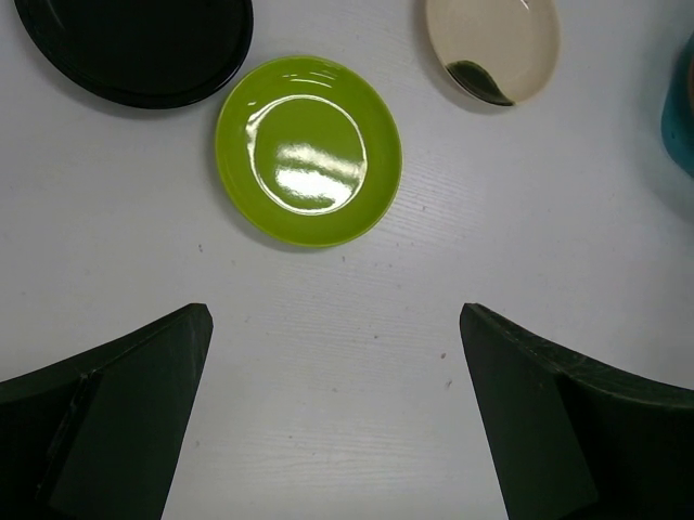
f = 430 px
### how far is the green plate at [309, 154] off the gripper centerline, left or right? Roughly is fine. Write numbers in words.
Left three centimetres

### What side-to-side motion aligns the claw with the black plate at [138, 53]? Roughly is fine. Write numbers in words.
Left fourteen centimetres

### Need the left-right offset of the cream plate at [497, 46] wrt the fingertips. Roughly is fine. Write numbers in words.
Right fifteen centimetres

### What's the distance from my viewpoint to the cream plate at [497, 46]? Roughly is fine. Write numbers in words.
Forty-one centimetres

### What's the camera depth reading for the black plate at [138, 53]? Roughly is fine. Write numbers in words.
Thirty centimetres

